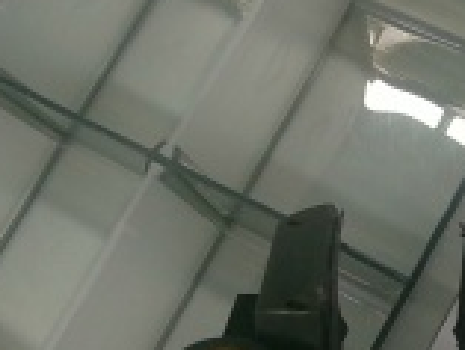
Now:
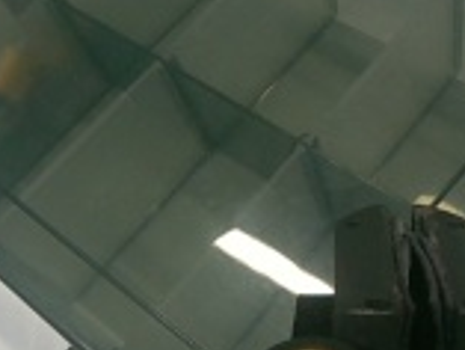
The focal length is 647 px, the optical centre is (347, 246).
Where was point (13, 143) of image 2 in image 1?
out of view
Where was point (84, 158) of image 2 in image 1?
out of view
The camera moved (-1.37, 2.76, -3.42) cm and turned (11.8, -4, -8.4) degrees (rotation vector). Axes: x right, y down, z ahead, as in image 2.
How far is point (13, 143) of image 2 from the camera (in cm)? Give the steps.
In image 1: out of view, so can't triangulate
Depth ~ 19.8 cm
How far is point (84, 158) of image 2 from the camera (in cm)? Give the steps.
In image 1: out of view, so can't triangulate
Depth ~ 16.3 cm
